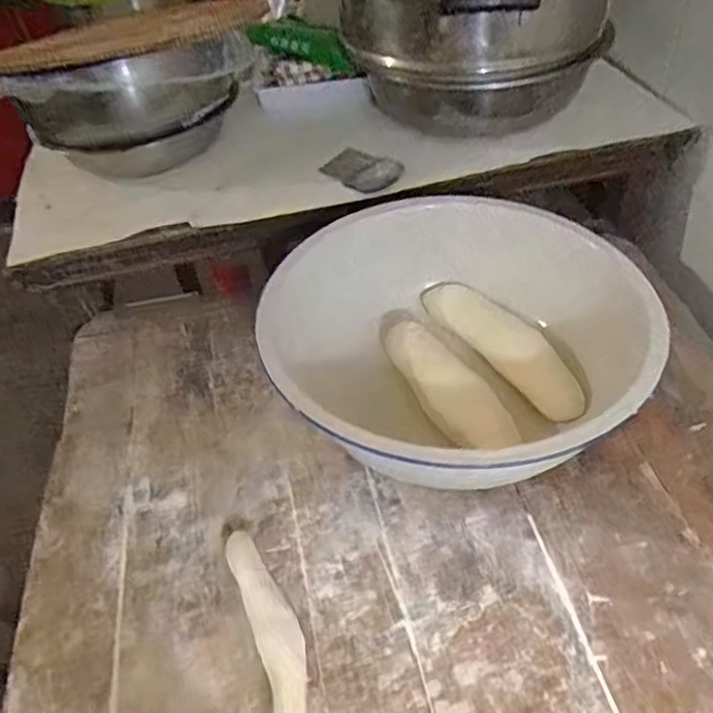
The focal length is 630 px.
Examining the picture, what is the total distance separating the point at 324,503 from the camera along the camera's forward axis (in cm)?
62.5

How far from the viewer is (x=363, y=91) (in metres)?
0.936

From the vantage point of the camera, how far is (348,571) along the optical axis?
0.577m

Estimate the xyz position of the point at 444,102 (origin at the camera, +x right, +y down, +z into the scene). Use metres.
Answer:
(0.112, -0.321, 0.799)

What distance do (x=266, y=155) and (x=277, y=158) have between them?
0.023 metres

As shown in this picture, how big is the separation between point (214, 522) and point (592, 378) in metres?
0.425

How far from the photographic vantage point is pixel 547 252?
70.6 cm

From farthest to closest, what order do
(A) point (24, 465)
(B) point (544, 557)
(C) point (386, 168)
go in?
(A) point (24, 465)
(C) point (386, 168)
(B) point (544, 557)

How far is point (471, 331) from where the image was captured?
68.7cm

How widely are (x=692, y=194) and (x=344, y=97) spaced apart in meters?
0.513

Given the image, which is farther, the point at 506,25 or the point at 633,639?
the point at 506,25

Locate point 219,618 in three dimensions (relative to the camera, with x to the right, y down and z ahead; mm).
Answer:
(-120, 231, 557)

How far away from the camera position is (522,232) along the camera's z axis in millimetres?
714

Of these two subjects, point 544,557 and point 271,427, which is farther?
point 271,427

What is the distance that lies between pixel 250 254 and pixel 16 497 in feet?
1.916

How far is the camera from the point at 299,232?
31.20 inches

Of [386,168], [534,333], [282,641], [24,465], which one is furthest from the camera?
[24,465]

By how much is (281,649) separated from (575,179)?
0.691 metres

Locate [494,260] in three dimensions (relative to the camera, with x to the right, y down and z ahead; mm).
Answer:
(159, -111, 729)

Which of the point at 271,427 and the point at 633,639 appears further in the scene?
the point at 271,427

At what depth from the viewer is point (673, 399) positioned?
0.679 meters

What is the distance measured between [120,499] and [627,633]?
0.490 m

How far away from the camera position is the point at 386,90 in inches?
31.42
